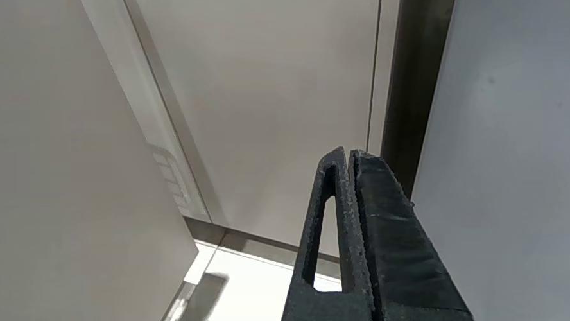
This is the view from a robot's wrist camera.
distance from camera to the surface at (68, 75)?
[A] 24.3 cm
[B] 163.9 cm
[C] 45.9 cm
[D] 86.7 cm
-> [C] 45.9 cm
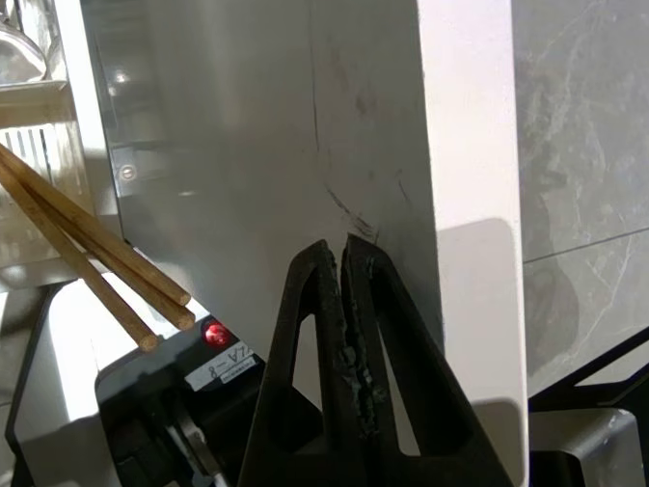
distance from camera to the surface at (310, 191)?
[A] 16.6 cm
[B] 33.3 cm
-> [A] 16.6 cm
